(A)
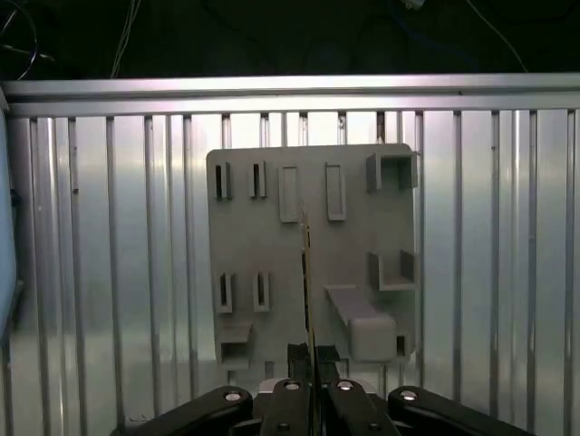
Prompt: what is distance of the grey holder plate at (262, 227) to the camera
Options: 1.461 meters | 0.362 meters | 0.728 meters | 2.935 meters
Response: 0.362 meters

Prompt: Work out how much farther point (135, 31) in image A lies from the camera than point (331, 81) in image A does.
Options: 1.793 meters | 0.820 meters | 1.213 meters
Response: 0.820 meters

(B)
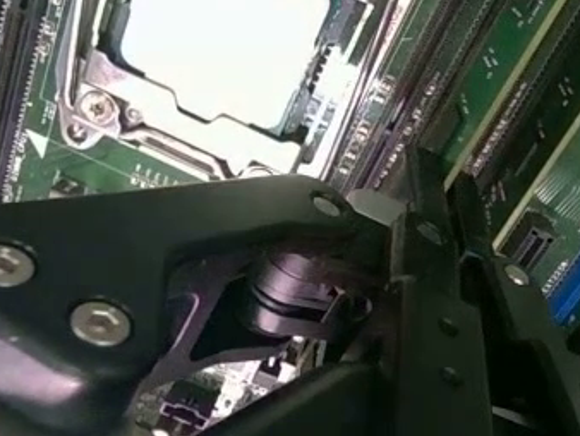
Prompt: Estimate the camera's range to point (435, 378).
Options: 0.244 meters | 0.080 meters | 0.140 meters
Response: 0.080 meters

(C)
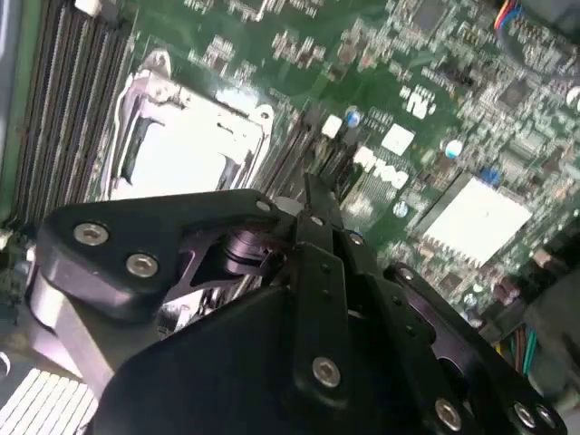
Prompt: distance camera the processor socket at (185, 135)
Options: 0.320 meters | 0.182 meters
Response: 0.182 meters

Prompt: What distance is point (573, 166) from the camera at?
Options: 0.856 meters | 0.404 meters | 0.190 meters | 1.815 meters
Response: 0.190 meters

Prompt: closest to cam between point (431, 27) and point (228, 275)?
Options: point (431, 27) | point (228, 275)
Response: point (228, 275)

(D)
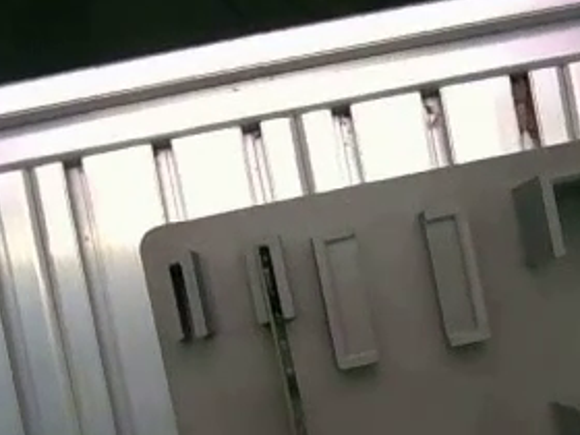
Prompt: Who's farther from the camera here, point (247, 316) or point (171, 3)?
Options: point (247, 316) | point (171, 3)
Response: point (171, 3)

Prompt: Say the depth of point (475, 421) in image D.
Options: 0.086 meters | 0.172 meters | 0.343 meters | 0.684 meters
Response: 0.343 meters

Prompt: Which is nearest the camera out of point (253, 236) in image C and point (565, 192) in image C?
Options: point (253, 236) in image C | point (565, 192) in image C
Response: point (253, 236) in image C

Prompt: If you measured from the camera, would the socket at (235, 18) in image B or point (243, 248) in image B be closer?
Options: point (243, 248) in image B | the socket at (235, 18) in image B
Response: point (243, 248) in image B

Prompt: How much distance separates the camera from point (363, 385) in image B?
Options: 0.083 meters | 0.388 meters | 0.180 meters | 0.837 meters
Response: 0.083 meters

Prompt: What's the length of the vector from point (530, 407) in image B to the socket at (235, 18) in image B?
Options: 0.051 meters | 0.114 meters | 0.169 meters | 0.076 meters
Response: 0.114 meters

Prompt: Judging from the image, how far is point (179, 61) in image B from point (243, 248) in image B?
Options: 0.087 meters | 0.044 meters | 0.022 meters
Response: 0.087 meters

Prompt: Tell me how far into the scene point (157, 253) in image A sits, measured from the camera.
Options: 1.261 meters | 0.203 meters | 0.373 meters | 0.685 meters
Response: 0.373 meters

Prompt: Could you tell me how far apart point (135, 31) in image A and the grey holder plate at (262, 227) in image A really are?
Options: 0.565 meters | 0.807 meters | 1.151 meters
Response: 1.151 meters

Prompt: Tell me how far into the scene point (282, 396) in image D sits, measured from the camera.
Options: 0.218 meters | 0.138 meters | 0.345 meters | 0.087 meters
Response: 0.345 meters

